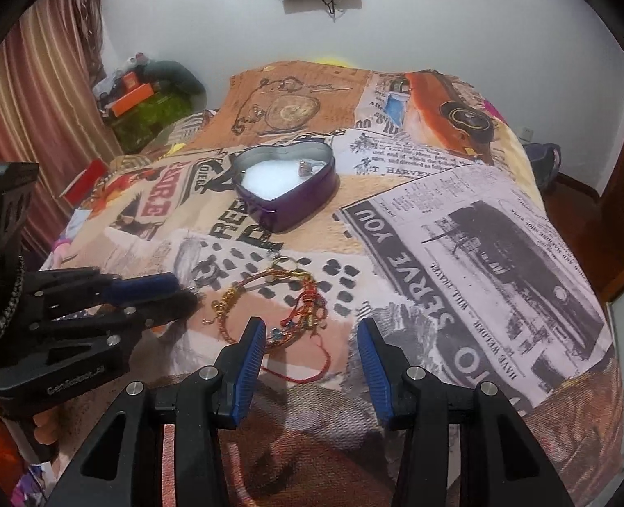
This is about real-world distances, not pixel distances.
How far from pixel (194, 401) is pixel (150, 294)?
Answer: Roughly 110 millimeters
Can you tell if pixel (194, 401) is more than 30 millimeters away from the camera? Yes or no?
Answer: Yes
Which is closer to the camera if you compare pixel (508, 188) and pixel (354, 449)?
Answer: Pixel (354, 449)
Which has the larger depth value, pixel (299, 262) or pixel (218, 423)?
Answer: Pixel (299, 262)
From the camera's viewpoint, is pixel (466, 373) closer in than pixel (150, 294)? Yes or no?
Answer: Yes
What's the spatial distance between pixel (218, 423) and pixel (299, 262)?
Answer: Roughly 131 millimeters
